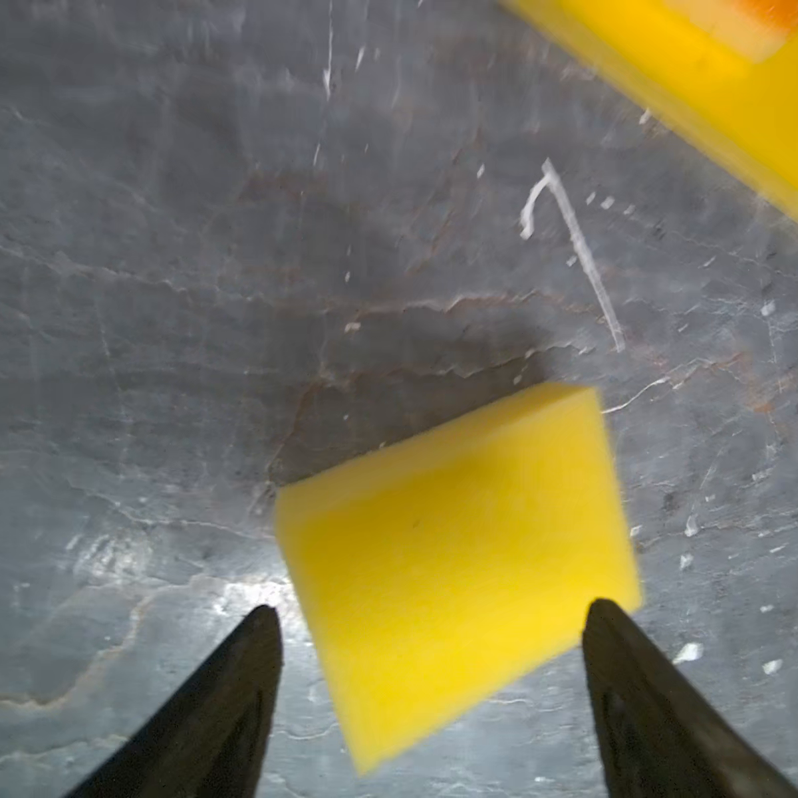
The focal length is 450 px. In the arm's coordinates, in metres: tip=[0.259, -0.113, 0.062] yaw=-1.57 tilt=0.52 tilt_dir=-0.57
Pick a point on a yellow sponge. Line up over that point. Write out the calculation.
Yellow sponge: pixel (459, 553)
Going straight down, the gripper lands at: (407, 594)
Offset right in the picture ≈ 0.014 m
Offset up in the picture ≈ 0.008 m
Picture right, in the arm's axes = (cos(yaw), sin(yaw)) = (cos(-1.57), sin(-1.57)) = (0.001, -1.000)
Picture up, in the arm's axes = (-sin(yaw), cos(yaw)) = (1.000, 0.001)
Move = offset right · picture right + offset up · picture up = 0.014 · (0.001, -1.000) + 0.008 · (1.000, 0.001) = (0.008, -0.014) m
Target = tip + move = (0.259, -0.113) + (0.008, -0.014) = (0.267, -0.127) m
Distance to move = √(0.008² + (-0.014)²) = 0.016 m
Lined up before moving (within 0.02 m)? 0.016 < 0.02, so yes
